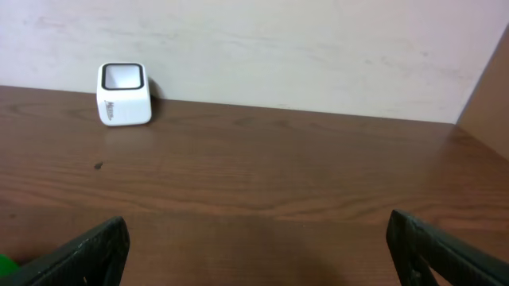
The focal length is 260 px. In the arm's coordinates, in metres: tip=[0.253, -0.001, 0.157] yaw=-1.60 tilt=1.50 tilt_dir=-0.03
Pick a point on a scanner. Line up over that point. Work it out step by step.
Scanner: pixel (123, 94)
Spot straight below the gripper: below the image
Error right in the image ≈ -0.222 m
Error up in the image ≈ 0.365 m
Image right, in the arm's axes = (cos(yaw), sin(yaw)) = (cos(-1.60), sin(-1.60)) = (-0.029, -1.000)
Image up, in the arm's axes = (-sin(yaw), cos(yaw)) = (1.000, -0.029)
Move = error right * image right + error up * image up = -0.222 * (-0.029, -1.000) + 0.365 * (1.000, -0.029) = (0.371, 0.211) m
New position = tip + move = (0.253, -0.001) + (0.371, 0.211) = (0.624, 0.210) m
Length of the move = sqrt(0.371^2 + 0.211^2) = 0.427 m
Lined up already (within 0.02 m)? 0.427 >= 0.02, so no
